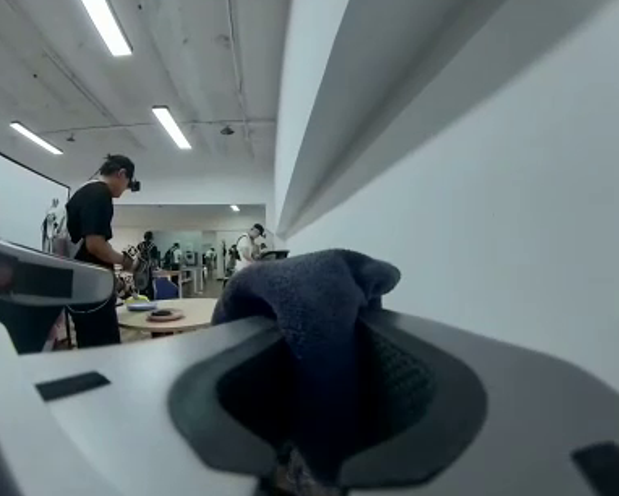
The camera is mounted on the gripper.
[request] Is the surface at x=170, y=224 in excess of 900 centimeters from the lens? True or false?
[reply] false
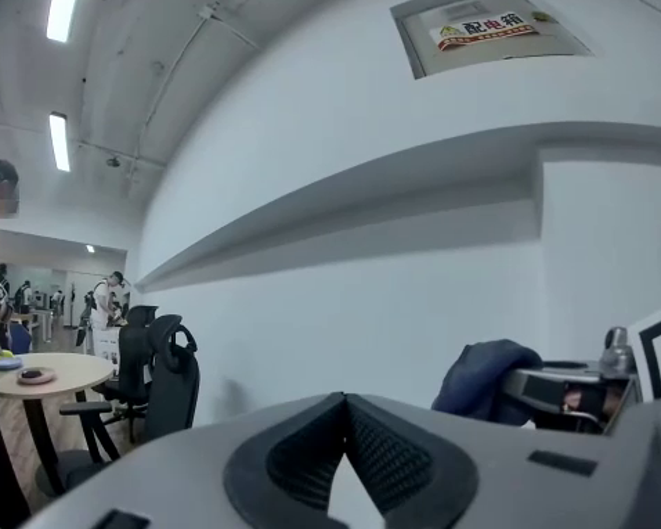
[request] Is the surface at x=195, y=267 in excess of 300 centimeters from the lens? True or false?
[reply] false
